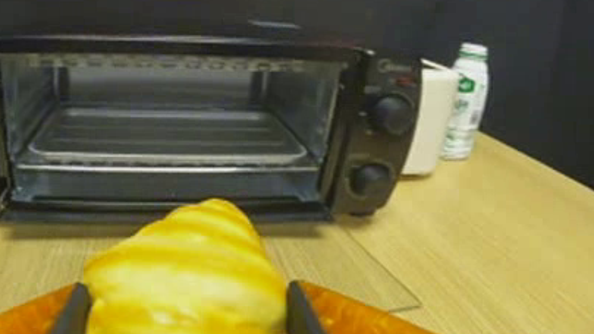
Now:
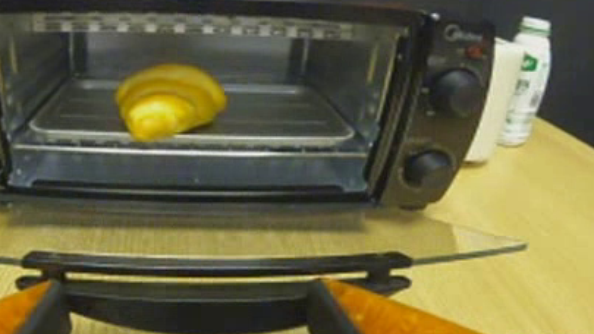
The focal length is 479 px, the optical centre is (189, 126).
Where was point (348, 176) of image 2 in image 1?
[303, 188]
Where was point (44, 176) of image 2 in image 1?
[40, 192]
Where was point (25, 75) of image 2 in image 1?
[23, 104]
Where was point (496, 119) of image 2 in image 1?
[436, 136]
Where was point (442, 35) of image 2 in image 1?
[376, 68]
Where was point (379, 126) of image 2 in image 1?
[326, 145]
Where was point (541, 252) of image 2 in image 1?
[486, 253]
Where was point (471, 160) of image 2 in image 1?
[413, 172]
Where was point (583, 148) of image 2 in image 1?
[521, 158]
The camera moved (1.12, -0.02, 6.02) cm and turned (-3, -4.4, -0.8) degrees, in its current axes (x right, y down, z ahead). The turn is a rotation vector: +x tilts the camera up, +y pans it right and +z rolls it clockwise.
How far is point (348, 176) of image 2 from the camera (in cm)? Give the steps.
Same point in image 1: (303, 188)
Lens distortion: too large to triangulate
Depth ≈ 34.2 cm
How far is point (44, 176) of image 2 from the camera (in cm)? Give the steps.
Same point in image 1: (40, 192)
Lens distortion: too large to triangulate
Depth ≈ 33.9 cm
